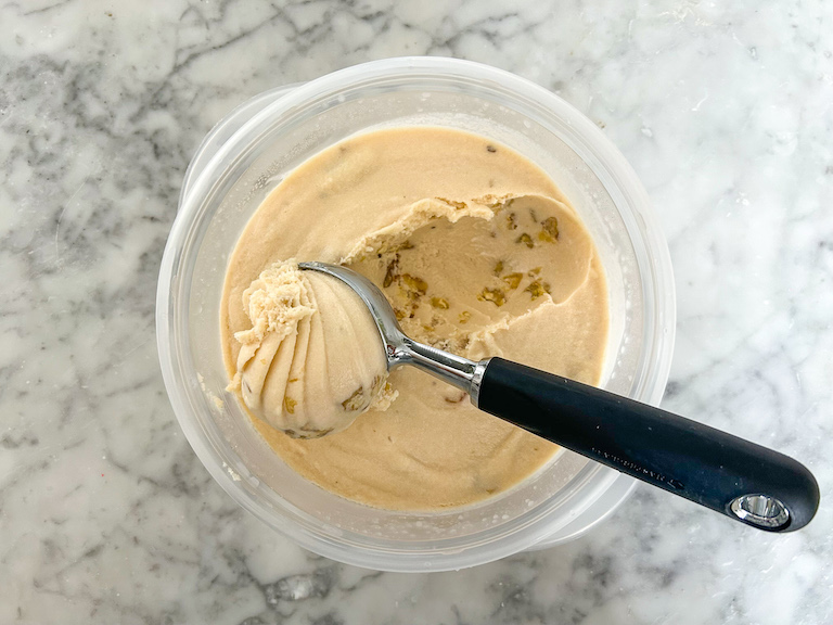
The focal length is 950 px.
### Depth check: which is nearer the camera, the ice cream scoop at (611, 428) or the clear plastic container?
ice cream scoop

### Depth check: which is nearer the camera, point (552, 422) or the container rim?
point (552, 422)

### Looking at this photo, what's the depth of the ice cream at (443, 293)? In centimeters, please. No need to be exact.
38

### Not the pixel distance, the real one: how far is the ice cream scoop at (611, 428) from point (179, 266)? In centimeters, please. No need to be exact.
18

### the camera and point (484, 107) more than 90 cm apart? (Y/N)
N.

